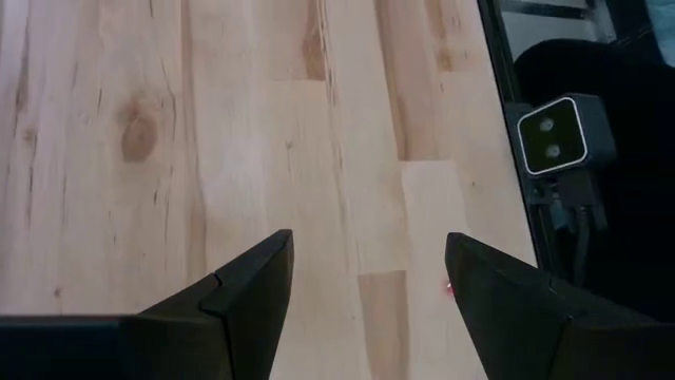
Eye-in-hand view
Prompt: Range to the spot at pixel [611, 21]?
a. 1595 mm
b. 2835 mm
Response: a.

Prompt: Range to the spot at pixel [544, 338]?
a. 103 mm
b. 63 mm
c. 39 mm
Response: b.

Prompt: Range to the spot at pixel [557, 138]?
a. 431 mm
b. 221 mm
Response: b.

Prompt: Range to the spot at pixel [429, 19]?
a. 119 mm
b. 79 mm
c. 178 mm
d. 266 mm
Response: d.

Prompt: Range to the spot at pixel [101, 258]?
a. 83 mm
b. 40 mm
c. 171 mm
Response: c.

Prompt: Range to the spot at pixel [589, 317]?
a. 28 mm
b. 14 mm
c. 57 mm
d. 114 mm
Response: c.

